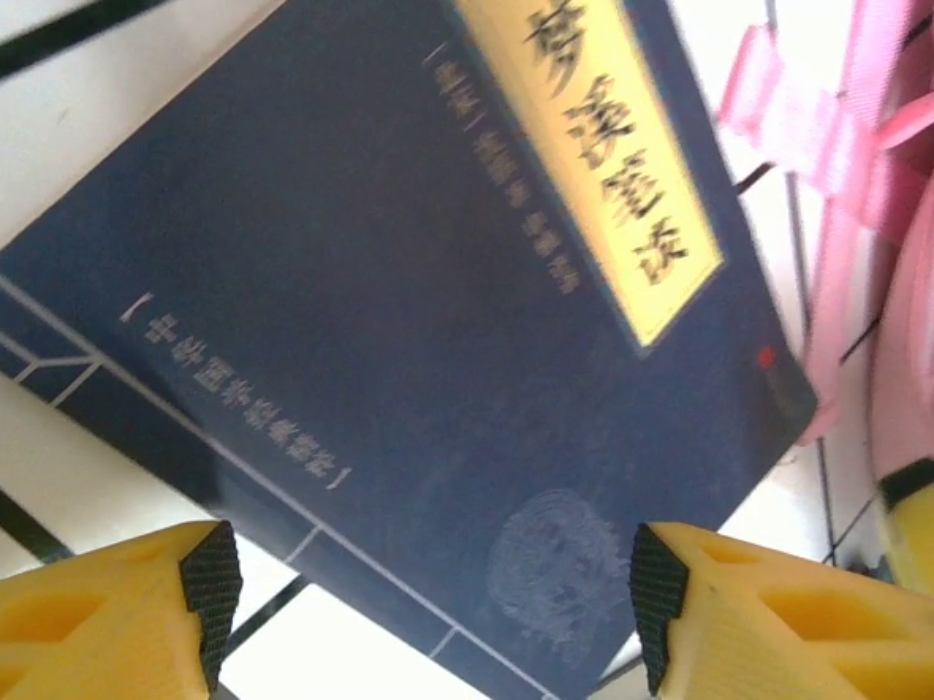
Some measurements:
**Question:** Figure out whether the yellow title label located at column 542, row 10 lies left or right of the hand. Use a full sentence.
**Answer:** To center on the yellow title label located at column 542, row 10, the arm must translate right.

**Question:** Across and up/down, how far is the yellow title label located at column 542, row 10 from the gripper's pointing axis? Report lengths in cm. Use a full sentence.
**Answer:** In the gripper's own frame, pointing the fingers straight at the yellow title label located at column 542, row 10 calls for a shift of 2.0 cm to the right and 7.3 cm up.

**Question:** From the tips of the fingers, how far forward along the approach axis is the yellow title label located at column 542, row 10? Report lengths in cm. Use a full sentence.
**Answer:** In the gripper's forward direction, the gap from the tips to the yellow title label located at column 542, row 10 measures 6.2 cm.

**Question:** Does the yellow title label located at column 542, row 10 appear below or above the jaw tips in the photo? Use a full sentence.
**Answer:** In the photo, the yellow title label located at column 542, row 10 is above the jaw tips.

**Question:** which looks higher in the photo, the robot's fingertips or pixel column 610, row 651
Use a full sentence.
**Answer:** The robot's fingertips are higher in the photo.

